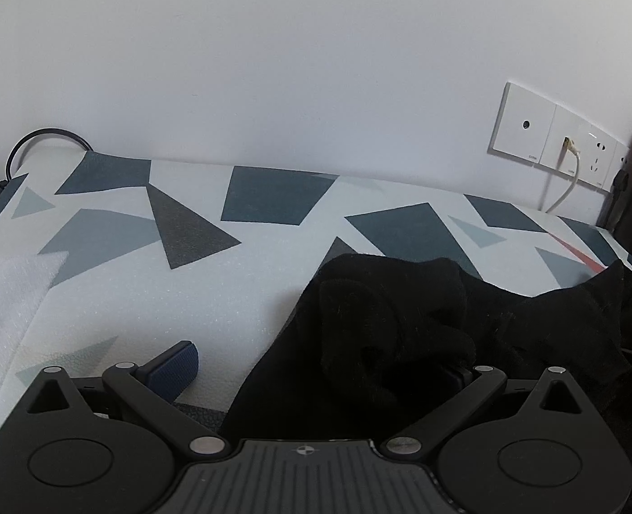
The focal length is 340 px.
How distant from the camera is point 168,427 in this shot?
0.06 metres

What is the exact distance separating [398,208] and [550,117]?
24.1cm

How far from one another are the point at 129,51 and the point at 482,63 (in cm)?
34.8

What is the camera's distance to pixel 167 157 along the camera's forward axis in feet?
1.00

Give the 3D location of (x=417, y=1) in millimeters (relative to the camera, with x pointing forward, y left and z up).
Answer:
(237, -97, 240)

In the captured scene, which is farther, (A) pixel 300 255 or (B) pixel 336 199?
(B) pixel 336 199

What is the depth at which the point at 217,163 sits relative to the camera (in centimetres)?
31.6

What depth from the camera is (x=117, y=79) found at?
25.2 cm

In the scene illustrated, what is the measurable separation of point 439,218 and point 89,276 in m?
0.27

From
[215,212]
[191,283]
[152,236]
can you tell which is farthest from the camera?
[215,212]

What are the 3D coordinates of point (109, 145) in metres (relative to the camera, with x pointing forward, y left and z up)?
(0.288, 0.213, 0.118)

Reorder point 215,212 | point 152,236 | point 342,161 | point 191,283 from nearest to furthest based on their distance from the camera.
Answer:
point 191,283
point 152,236
point 215,212
point 342,161

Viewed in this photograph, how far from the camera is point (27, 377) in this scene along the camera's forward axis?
0.341 ft

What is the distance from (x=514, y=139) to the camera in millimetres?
318

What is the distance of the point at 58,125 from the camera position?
264 millimetres

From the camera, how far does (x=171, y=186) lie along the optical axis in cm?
26.0

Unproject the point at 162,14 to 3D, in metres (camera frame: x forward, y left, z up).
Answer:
(0.225, 0.138, 0.225)

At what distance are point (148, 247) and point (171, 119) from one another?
16.1 cm

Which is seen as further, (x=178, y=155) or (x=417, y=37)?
(x=178, y=155)

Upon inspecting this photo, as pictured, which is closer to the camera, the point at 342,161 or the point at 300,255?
the point at 300,255

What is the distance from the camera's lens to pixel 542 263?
0.26 meters

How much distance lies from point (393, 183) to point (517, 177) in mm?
171

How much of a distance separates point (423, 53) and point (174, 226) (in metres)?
0.27
